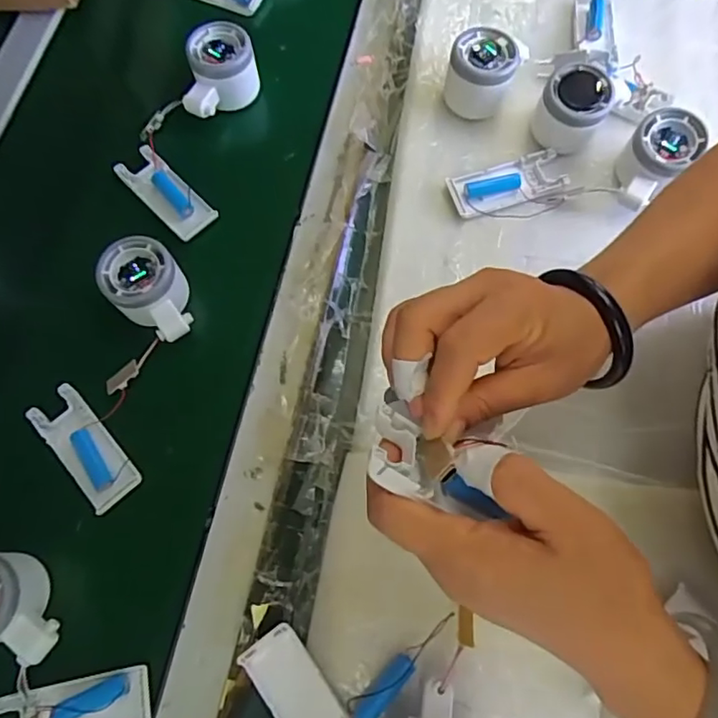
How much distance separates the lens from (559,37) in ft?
1.874

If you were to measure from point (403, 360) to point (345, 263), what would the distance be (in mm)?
244

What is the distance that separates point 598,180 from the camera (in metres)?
0.518

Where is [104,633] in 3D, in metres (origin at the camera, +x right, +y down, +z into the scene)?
(-0.205, 0.221, 0.457)

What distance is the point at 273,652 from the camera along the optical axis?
373 millimetres

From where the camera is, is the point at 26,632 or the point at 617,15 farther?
the point at 617,15

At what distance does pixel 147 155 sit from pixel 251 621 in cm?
41.3

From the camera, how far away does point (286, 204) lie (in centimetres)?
64.9

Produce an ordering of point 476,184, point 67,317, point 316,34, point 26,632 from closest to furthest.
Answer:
point 26,632
point 476,184
point 67,317
point 316,34

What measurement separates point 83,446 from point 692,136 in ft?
1.788

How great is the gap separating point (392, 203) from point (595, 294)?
0.244 m

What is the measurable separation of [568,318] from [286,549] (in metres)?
0.270

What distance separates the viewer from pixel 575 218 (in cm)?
49.7

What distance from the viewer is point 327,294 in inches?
18.73

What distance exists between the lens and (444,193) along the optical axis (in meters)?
0.507

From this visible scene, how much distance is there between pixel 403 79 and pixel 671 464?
1.377 feet

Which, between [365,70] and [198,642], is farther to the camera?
[365,70]

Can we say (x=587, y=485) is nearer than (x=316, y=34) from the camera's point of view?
Yes

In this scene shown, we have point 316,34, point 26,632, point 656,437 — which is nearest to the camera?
point 26,632

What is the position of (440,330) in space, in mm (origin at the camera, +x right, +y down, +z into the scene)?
(37, -13, 256)

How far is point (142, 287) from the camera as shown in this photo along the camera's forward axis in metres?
0.436

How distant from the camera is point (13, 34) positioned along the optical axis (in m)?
0.595

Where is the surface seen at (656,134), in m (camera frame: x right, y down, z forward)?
(0.245, -0.185, 0.466)
